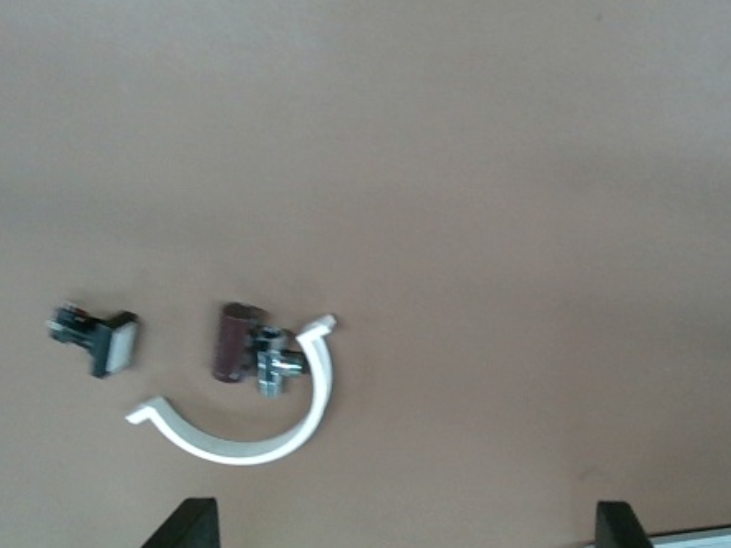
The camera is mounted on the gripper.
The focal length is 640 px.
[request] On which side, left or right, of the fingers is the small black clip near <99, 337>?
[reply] left
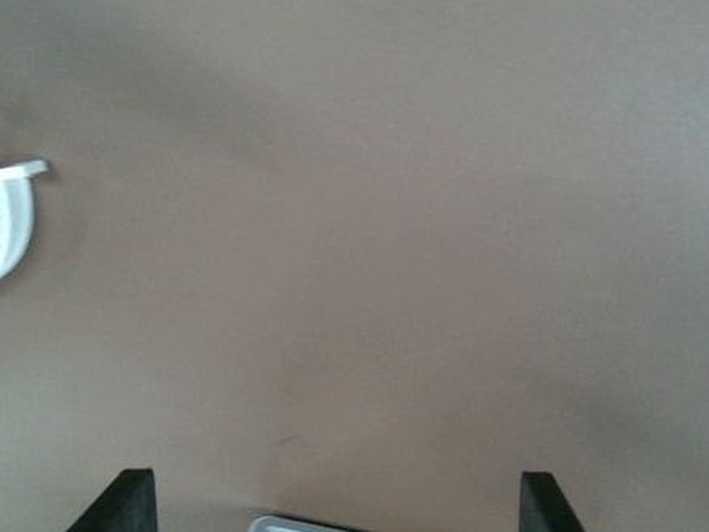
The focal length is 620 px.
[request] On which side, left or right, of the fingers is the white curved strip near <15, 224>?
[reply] left
